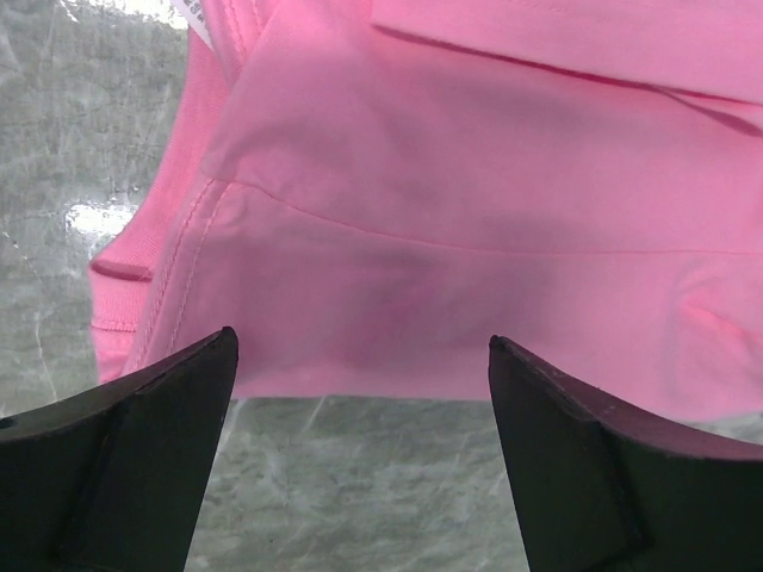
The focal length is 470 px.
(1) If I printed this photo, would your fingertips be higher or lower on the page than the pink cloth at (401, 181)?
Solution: In the photo, the fingertips appear lower than the pink cloth at (401, 181).
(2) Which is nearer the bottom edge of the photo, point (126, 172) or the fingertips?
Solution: The fingertips are closer to the bottom edge than point (126, 172).
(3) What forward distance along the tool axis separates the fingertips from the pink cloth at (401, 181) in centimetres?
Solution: Roughly 4.8 centimetres ahead of the tips.
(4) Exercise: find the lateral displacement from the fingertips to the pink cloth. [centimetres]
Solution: About 1.3 centimetres right.
